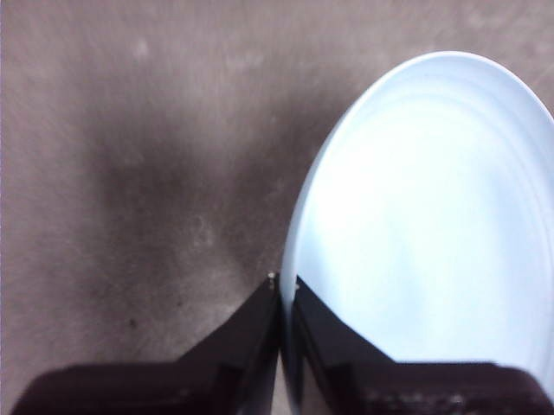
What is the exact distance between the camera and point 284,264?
121mm

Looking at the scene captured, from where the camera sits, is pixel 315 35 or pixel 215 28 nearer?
pixel 215 28

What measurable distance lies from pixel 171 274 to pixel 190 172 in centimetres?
7.3

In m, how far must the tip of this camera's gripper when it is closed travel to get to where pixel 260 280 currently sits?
0.136

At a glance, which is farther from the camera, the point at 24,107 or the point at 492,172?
the point at 24,107

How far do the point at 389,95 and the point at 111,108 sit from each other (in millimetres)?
204

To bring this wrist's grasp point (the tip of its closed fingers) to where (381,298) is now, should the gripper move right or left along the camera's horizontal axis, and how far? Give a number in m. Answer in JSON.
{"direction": "right", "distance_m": 0.043}

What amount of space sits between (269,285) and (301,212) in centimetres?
2.5

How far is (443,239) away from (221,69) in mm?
217

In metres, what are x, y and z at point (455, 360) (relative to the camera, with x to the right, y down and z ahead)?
(0.083, 0.073, 0.190)

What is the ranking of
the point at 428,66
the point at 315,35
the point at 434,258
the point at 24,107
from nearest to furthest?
the point at 428,66, the point at 434,258, the point at 24,107, the point at 315,35

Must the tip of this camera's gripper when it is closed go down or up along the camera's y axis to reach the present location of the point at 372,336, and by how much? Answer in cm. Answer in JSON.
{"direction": "down", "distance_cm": 2.8}

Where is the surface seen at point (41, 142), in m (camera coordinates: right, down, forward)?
(-0.162, -0.044, 0.264)

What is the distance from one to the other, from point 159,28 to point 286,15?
0.111m

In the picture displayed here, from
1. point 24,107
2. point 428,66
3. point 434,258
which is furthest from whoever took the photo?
point 24,107

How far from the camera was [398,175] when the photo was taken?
18.1 centimetres

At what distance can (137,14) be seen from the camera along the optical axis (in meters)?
0.314

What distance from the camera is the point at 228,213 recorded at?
0.277 metres

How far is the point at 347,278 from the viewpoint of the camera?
0.163m

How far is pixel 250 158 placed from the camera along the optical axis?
0.295 m

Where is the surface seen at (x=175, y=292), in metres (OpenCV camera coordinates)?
(-0.069, 0.054, 0.252)

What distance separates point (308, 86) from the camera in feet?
1.086

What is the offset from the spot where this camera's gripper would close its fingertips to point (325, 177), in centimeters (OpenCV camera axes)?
(1.7, -3.9, 2.4)

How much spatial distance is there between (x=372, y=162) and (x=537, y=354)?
14.5 cm

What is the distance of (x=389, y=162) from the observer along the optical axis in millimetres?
178

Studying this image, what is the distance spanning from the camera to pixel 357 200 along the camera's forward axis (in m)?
0.168

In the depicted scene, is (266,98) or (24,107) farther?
(266,98)
